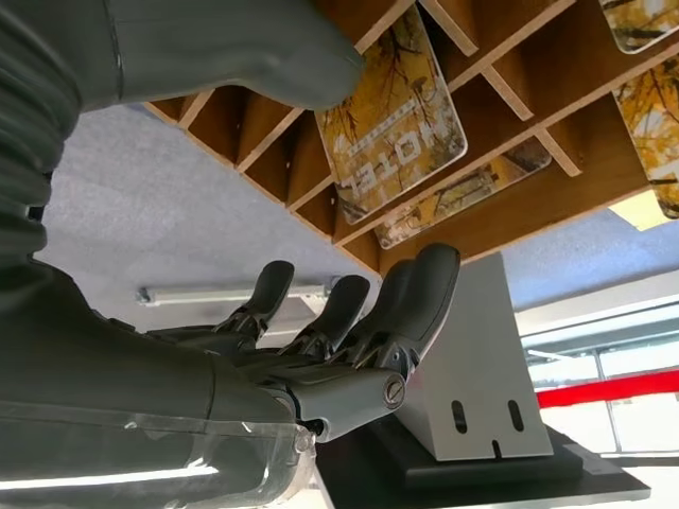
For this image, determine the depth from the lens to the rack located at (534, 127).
4.9 in

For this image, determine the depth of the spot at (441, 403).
26.0 in

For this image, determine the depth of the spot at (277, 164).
7.2 in

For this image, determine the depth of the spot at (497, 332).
29.1 in

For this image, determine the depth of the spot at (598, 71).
4.4 in

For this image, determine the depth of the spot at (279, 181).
7.1 in

